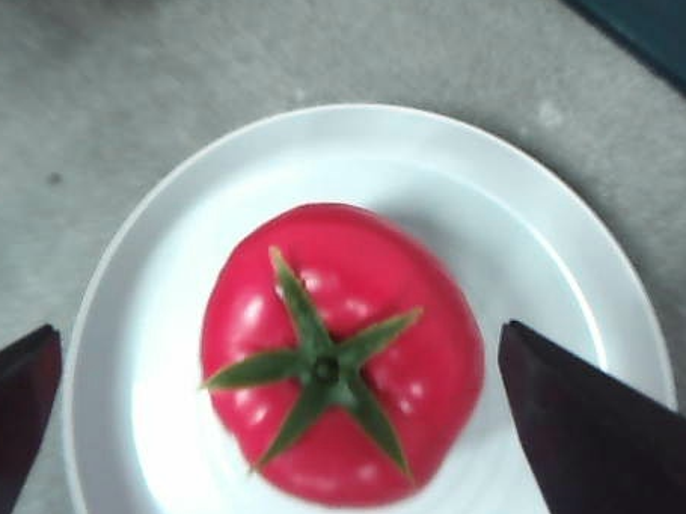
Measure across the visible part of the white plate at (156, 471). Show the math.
Actual span: about 18.3 cm
Opposite edges: (76, 325), (658, 325)
Span in the image = 658 - 76 = 582 px
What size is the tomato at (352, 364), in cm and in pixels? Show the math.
Actual span: about 7.2 cm
Opposite edges: (216, 284), (458, 428)
Span in the image = sqrt((458 - 216)^2 + (428 - 284)^2) = 282 px
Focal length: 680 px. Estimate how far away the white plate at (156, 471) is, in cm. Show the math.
Depth = focal length * actual span / span in the image = 680 * 18.3 / 582 = 21.4 cm
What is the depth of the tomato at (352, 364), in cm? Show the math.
Depth = focal length * actual span / span in the image = 680 * 7.2 / 282 = 17.4 cm
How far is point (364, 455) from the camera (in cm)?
16.3
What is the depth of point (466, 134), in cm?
22.3
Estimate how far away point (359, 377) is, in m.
0.165
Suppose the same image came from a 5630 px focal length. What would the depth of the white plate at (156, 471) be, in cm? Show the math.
Depth = focal length * actual span / span in the image = 5630 * 18.3 / 582 = 177.0 cm
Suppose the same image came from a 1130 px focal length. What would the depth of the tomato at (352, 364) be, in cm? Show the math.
Depth = focal length * actual span / span in the image = 1130 * 7.2 / 282 = 28.9 cm
